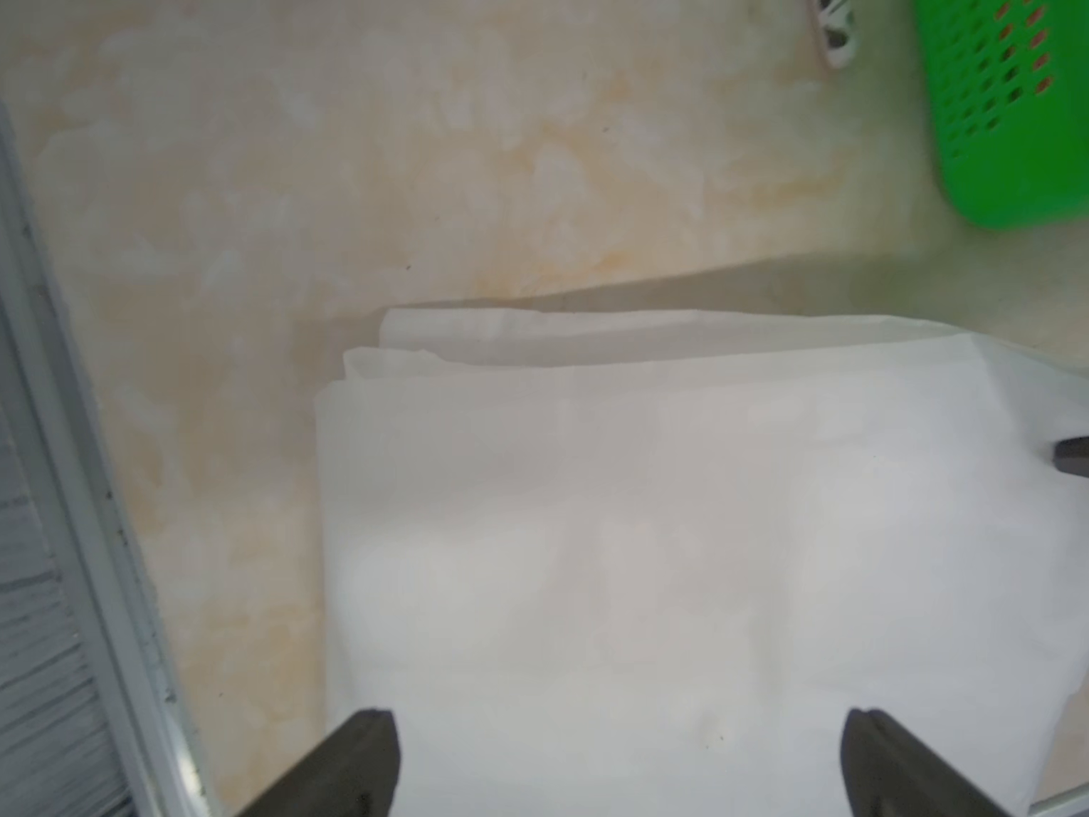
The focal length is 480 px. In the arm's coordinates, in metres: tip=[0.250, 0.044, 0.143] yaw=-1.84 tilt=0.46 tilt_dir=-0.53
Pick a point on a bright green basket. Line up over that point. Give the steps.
Bright green basket: at (1051, 149)
Where the gripper would land: (573, 574)
Error right in the image ≈ 0.174 m
Error up in the image ≈ 0.154 m
Image right, in the arm's axes = (cos(yaw), sin(yaw)) = (cos(-1.84), sin(-1.84)) = (-0.266, -0.964)
Image up, in the arm's axes = (-sin(yaw), cos(yaw)) = (0.964, -0.266)
Move = error right × image right + error up × image up = 0.174 × (-0.266, -0.964) + 0.154 × (0.964, -0.266) = (0.102, -0.209) m
Goal = tip + move = (0.250, 0.044) + (0.102, -0.209) = (0.352, -0.165) m
Length of the move = √(0.102² + (-0.209)²) = 0.233 m
Lined up to begin with (within 0.02 m)? 0.233 ≥ 0.02, so no
